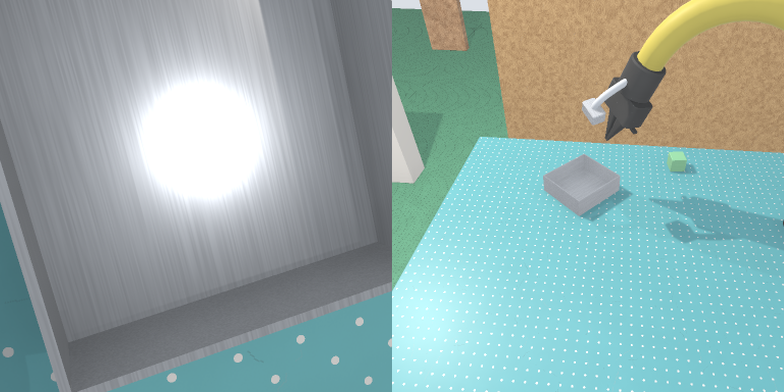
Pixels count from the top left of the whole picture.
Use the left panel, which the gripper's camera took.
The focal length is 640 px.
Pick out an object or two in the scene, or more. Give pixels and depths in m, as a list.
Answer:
- tray [192,143]: 0.227 m

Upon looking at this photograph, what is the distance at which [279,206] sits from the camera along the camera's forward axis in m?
0.24

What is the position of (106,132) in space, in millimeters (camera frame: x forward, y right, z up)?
(221, -30, 21)

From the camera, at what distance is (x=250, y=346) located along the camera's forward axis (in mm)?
244

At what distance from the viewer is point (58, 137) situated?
8.58 inches

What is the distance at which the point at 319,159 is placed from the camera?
0.24 metres

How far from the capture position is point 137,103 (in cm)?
22.2

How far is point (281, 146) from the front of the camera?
23.4 centimetres

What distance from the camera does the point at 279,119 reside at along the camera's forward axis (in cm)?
23.3

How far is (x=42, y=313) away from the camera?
181 mm
